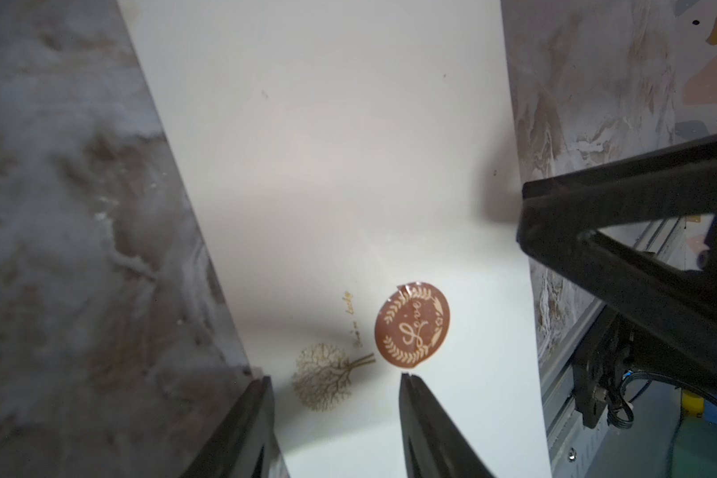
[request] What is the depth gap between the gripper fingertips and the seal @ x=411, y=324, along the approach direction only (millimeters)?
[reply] 29 millimeters
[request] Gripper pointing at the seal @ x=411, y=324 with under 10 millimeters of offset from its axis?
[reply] No
